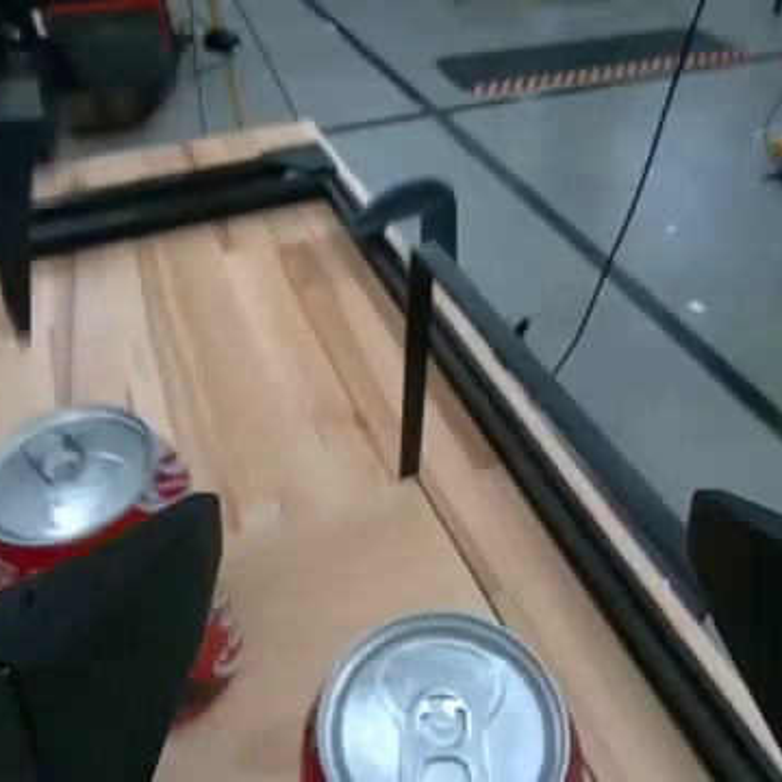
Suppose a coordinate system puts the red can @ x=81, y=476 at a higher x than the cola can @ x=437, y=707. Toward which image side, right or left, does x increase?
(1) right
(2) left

(2)

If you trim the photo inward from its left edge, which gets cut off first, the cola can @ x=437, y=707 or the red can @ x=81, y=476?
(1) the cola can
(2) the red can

(2)

